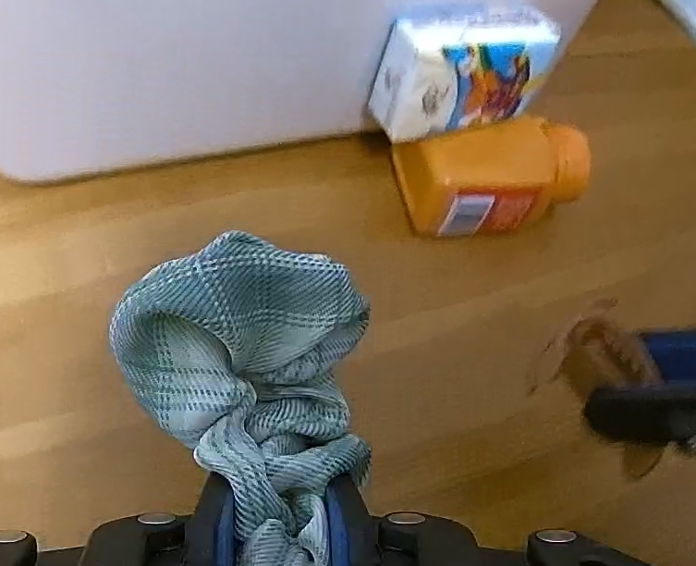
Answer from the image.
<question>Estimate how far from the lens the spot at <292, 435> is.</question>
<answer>14.7 cm</answer>
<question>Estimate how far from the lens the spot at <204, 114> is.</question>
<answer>25.3 cm</answer>
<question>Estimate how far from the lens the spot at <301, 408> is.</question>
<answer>14.9 cm</answer>
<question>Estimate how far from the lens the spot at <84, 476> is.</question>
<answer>21.5 cm</answer>
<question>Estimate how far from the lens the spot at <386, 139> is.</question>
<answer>31.7 cm</answer>
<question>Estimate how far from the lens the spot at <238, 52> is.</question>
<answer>22.5 cm</answer>
